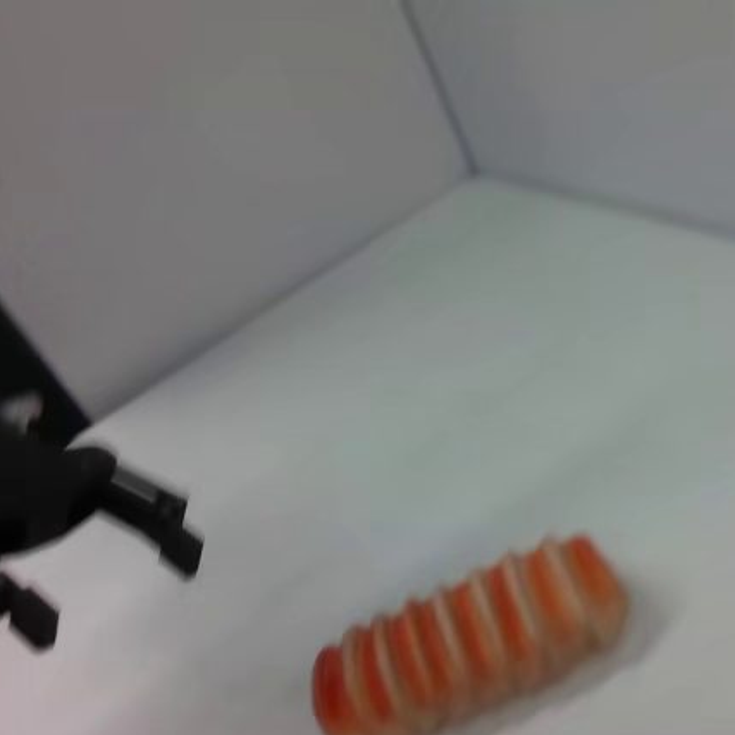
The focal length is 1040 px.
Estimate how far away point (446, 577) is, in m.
0.612
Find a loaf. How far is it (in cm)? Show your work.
Location: (486, 641)
Opposite edges: (317, 718), (615, 577)
Apparent size = sqrt((615 - 317)^2 + (718 - 577)^2) = 330 px
Real size ≈ 16.0 cm
Depth = focal length * real size / apparent size = 1040 * 16.0 / 330 = 50.4 cm
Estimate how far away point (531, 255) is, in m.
0.886
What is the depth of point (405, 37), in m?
1.005
